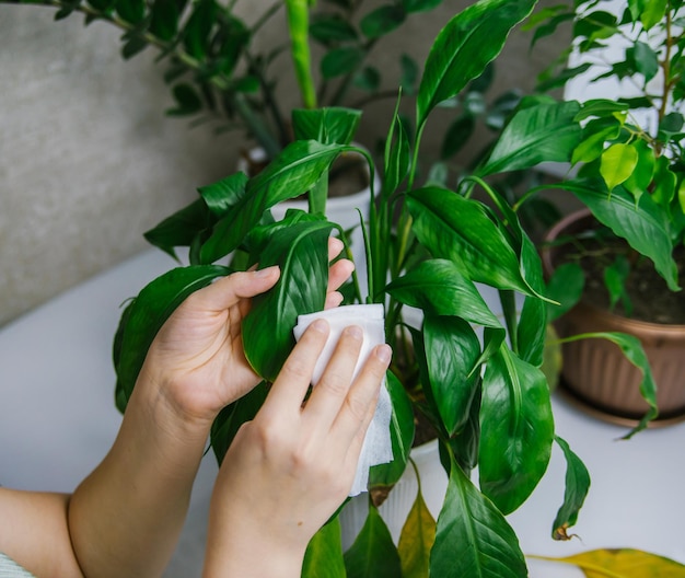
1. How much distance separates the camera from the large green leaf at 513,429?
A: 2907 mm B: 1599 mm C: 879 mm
C
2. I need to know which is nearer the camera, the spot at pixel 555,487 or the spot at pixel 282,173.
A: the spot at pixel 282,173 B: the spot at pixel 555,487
A
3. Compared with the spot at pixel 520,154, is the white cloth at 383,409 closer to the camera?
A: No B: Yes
B
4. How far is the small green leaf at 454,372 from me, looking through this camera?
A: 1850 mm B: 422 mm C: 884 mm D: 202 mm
C
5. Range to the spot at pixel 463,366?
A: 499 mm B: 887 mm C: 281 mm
B
